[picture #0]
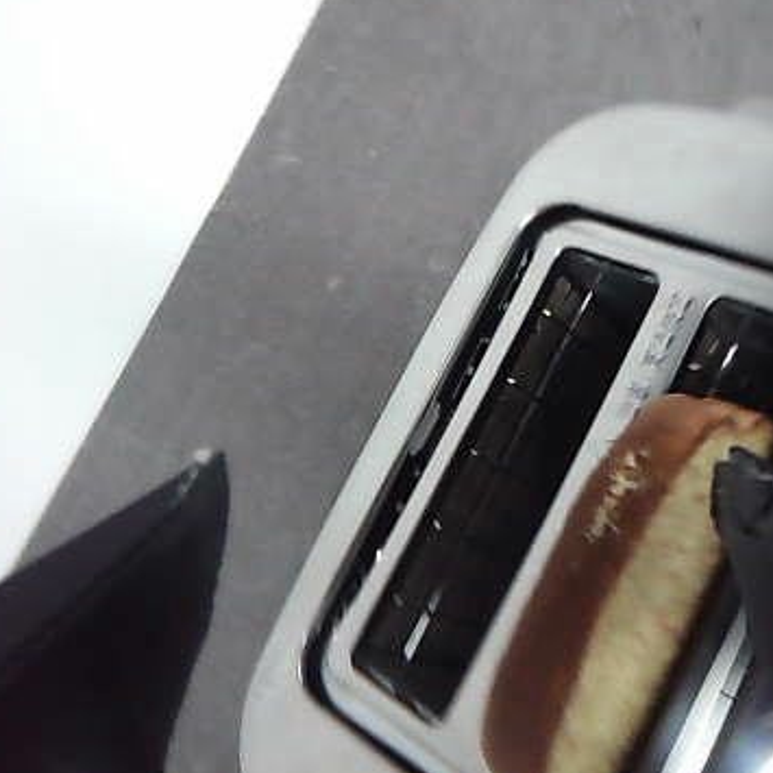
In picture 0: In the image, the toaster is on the right.
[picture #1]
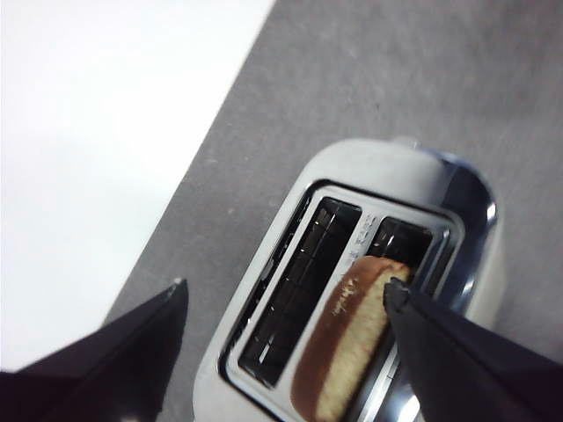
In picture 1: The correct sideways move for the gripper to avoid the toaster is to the left.
